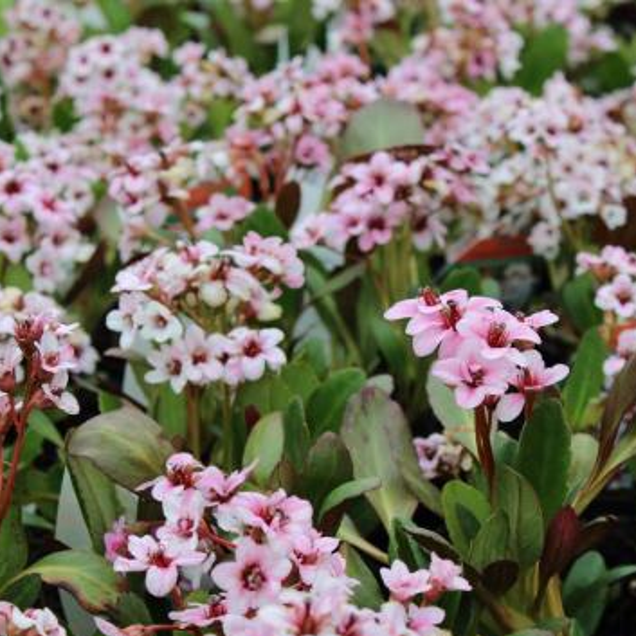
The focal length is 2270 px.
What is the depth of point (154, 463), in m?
0.79
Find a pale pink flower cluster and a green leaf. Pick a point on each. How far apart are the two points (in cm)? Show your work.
Pale pink flower cluster: at (554, 163), depth ≈ 99.3 cm
Green leaf: at (384, 454), depth ≈ 80.8 cm
Offset in the image plane ≈ 15.0 cm
Depth offset = 99.3 − 80.8 = 18.5 cm
Total distance = √(offset in the image plane² + depth offset²) = √(15.0² + 18.5²) = 23.8 cm
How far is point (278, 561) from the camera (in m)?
0.67
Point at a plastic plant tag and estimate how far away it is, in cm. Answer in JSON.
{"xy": [81, 541], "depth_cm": 80.0}
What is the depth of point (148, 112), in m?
1.08
